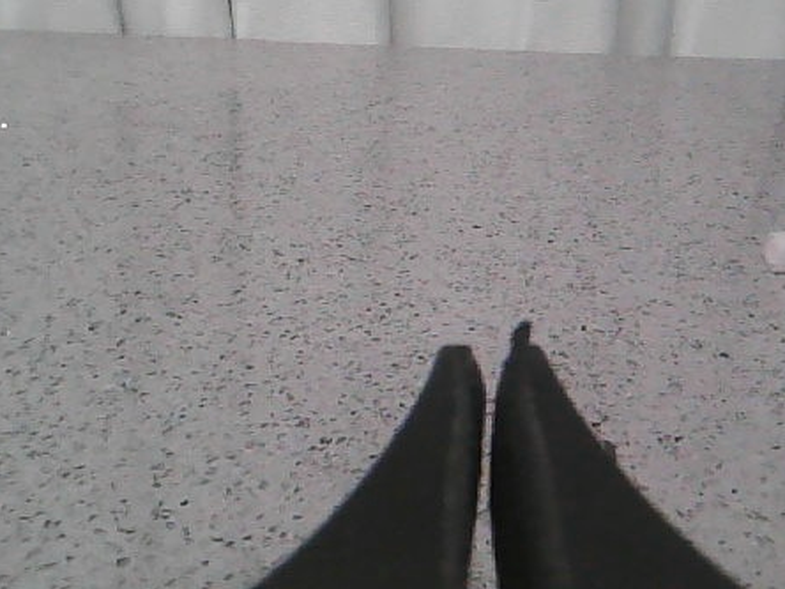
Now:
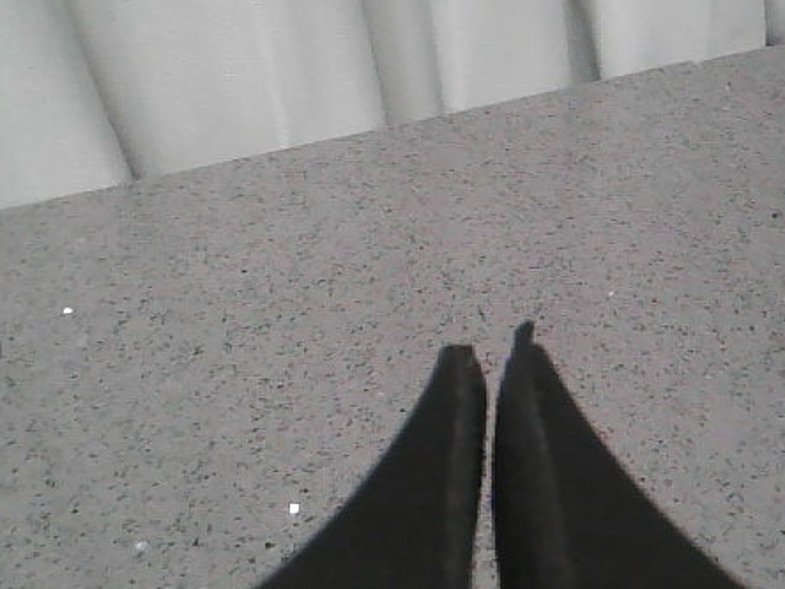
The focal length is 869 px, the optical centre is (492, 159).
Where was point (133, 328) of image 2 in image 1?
[381, 108]
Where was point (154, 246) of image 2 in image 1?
[405, 75]
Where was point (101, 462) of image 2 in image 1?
[344, 162]
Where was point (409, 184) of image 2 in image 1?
[631, 83]
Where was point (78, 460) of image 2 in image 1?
[326, 157]
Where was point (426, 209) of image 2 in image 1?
[646, 97]
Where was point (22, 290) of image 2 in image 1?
[297, 76]
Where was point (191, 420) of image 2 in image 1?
[421, 157]
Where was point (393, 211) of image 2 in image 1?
[614, 93]
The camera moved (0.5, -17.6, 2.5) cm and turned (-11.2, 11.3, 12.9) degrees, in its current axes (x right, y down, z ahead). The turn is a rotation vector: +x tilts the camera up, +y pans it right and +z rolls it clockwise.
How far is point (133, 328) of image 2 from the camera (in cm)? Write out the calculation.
In image 1: (381, 108)
Lens distortion: small
Corrected for the turn = (381, 108) rotated by (11.2, -11.3, -12.9) degrees = (165, -24)
Shift in y = -24 - 328 = -352 px
Pixels from centre = -24 - 159 = -183 px
Depth = (focal length * move down - pixels from centre * move ahead) / shift = (869 * (-17.6) - (-183) * 2.5) / (-352) = (-15294.4 - (-457.5)) / (-352) = -14836.9 / (-352) = 42.2 cm
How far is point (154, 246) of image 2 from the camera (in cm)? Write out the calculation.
In image 1: (405, 75)
Lens distortion: small
Corrected for the turn = (405, 75) rotated by (11.2, -11.3, -12.9) degrees = (182, -65)
Shift in y = -65 - 246 = -311 px
Pixels from centre = -65 - 159 = -224 px
Depth = (focal length * move down - pixels from centre * move ahead) / shift = (869 * (-17.6) - (-224) * 2.5) / (-311) = (-15294.4 - (-560)) / (-311) = -14734.4 / (-311) = 47.4 cm
